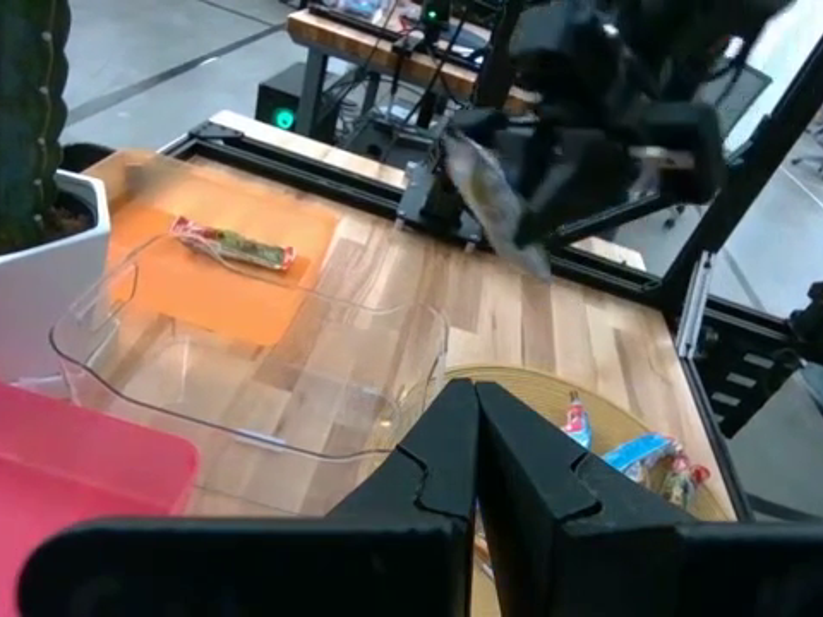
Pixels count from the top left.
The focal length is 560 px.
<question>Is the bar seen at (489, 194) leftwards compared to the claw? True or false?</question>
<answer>false</answer>
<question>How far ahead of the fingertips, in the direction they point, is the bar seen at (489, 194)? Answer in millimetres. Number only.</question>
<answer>259</answer>
